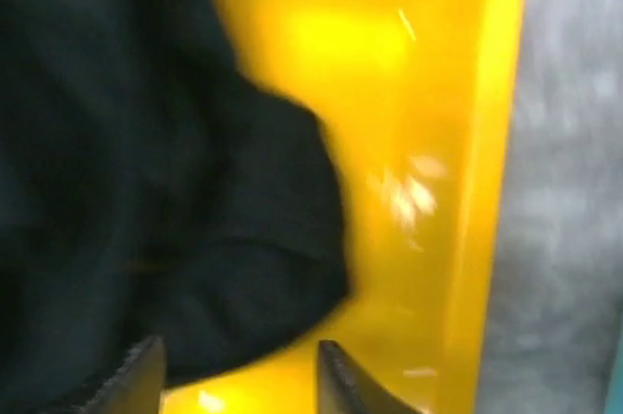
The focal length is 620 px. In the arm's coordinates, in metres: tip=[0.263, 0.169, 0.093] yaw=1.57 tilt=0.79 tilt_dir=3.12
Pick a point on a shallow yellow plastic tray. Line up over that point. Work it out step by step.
Shallow yellow plastic tray: at (374, 13)
Spot straight below the gripper: (240, 324)
Offset right in the image ≈ 0.049 m
Offset up in the image ≈ 0.109 m
Image right, in the arm's axes = (cos(yaw), sin(yaw)) = (cos(1.57), sin(1.57)) = (0.001, 1.000)
Image up, in the arm's axes = (-sin(yaw), cos(yaw)) = (-1.000, 0.001)
Move = offset right × image right + offset up × image up = 0.049 × (0.001, 1.000) + 0.109 × (-1.000, 0.001) = (-0.109, 0.049) m
Goal = tip + move = (0.263, 0.169) + (-0.109, 0.049) = (0.154, 0.218) m
Distance to move = √((-0.109)² + 0.049²) = 0.120 m
Already lined up (within 0.02 m)? 0.120 ≥ 0.02, so no
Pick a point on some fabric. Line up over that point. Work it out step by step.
Fabric: at (18, 167)
Spot straight below the gripper: (240, 324)
Offset right in the image ≈ -0.058 m
Offset up in the image ≈ 0.048 m
Image right, in the arm's axes = (cos(yaw), sin(yaw)) = (cos(1.57), sin(1.57)) = (0.001, 1.000)
Image up, in the arm's axes = (-sin(yaw), cos(yaw)) = (-1.000, 0.001)
Move = offset right × image right + offset up × image up = -0.058 × (0.001, 1.000) + 0.048 × (-1.000, 0.001) = (-0.048, -0.058) m
Goal = tip + move = (0.263, 0.169) + (-0.048, -0.058) = (0.215, 0.111) m
Distance to move = √((-0.048)² + (-0.058)²) = 0.075 m
Already lined up (within 0.02 m)? 0.075 ≥ 0.02, so no
